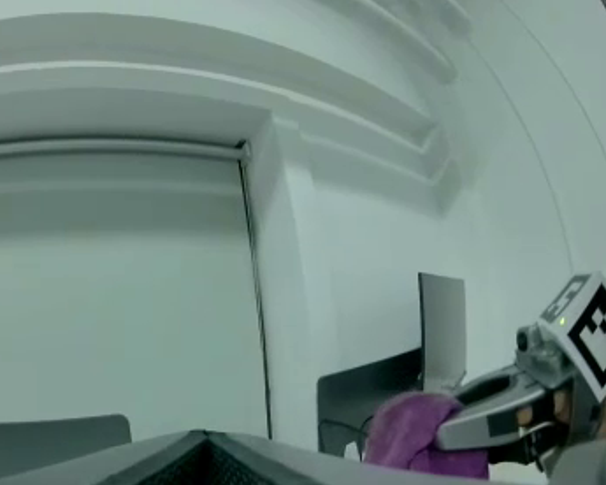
**Question:** What's the camera's distance to the spot at 350,208, in centimeters? Number only.
**Answer:** 95.5

**Question:** State how much farther from the camera the spot at 290,164 is than the spot at 65,318. (in centimeters) Number only.
**Answer:** 34.5

**Question:** What's the length of the vector from the spot at 123,352 to the spot at 431,325, in centimeters? Number only.
**Answer:** 77.6

**Question:** is the spot at 123,352 nearer to camera compared to the spot at 220,359
**Answer:** Yep.

